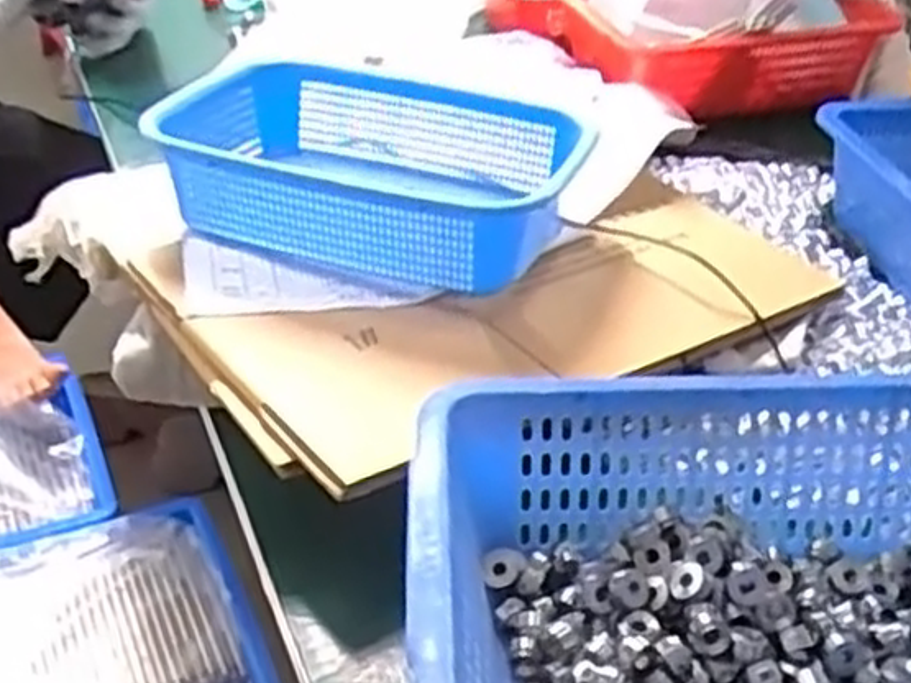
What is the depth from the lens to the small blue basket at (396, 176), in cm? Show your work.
Edge pixels: (139, 127), (558, 214)
Real span across the line of sight ≈ 31.7 cm
Span in pixels = √((558 − 139)² + (214 − 127)²) = 428 px
Focal length ≈ 1130 px
Depth = focal length × real span ÷ span in pixels = 1130 × 31.7 ÷ 428 = 83.7 cm
